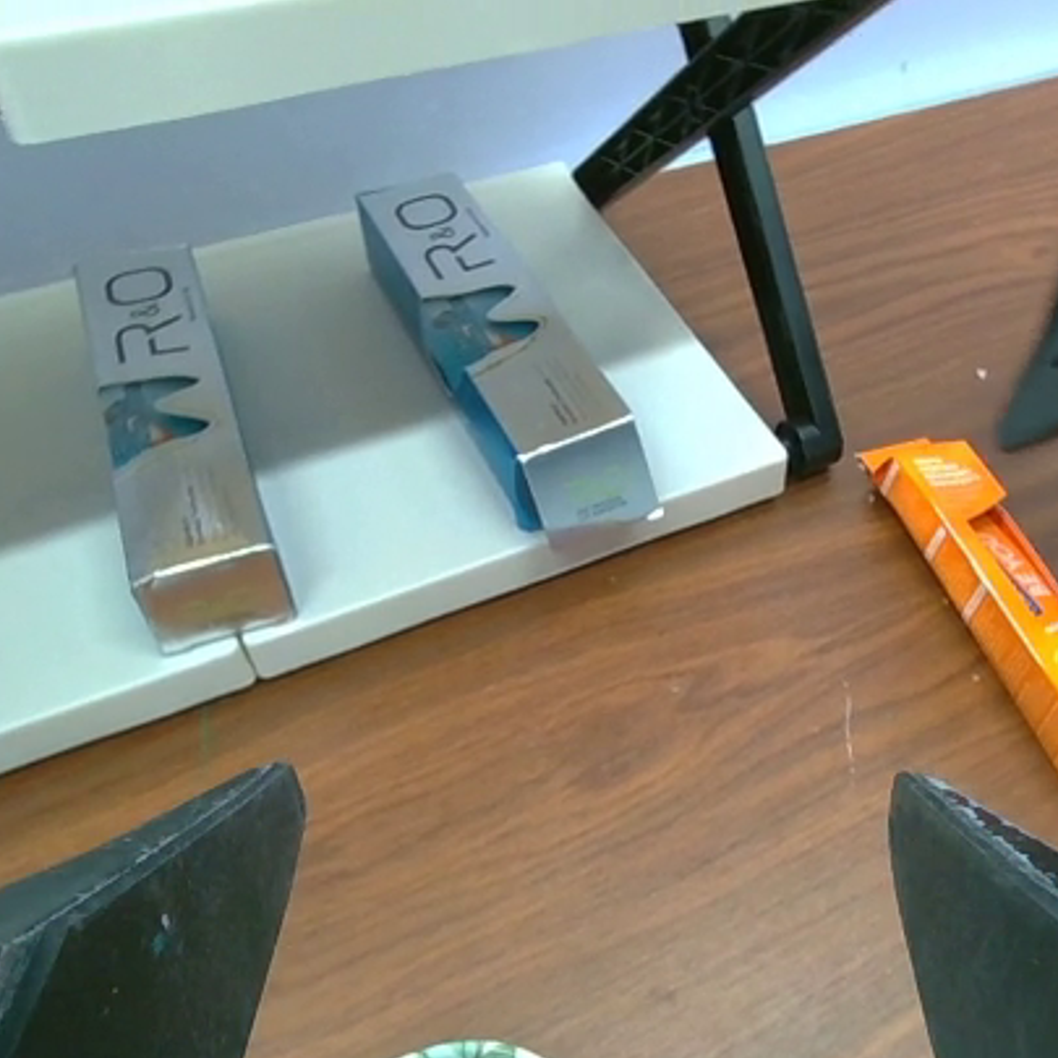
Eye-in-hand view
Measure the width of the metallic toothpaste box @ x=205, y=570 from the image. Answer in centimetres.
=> Just about 4.5 centimetres.
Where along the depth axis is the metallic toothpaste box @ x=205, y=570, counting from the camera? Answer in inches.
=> It's about 13.1 inches away.
